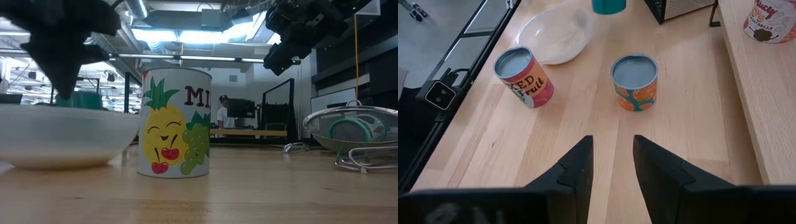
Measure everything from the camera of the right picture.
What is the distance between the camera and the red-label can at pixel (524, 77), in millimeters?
297
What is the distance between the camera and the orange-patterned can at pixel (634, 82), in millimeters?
270
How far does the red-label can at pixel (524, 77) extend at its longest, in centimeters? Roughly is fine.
10
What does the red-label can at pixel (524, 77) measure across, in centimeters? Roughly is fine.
6
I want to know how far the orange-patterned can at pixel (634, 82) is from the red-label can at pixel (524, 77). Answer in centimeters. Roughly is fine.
16
